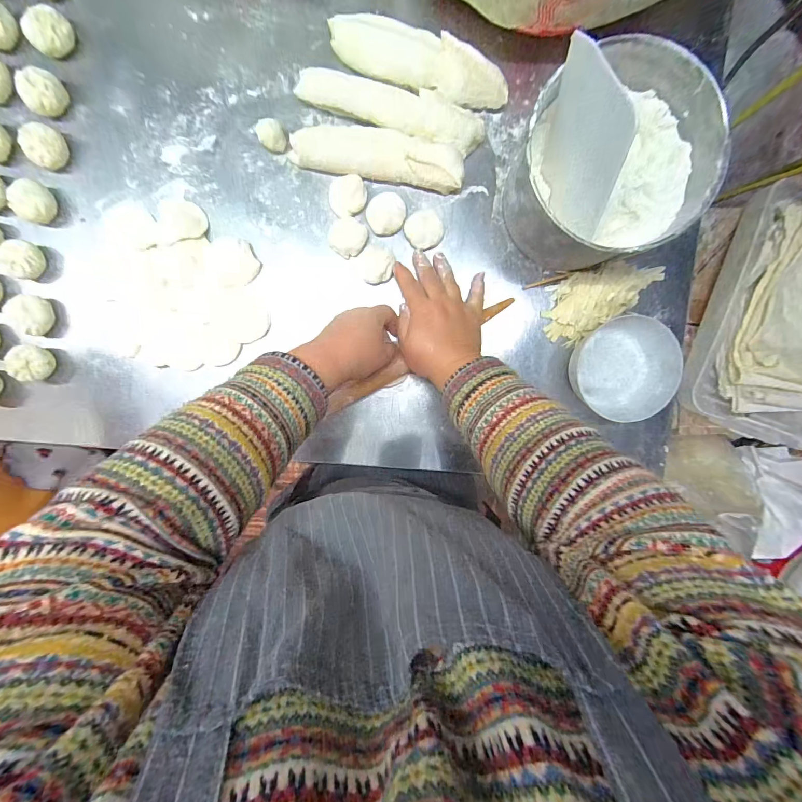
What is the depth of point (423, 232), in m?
0.421
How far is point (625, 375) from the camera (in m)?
0.408
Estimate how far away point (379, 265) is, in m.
0.427
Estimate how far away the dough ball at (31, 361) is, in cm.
42.4
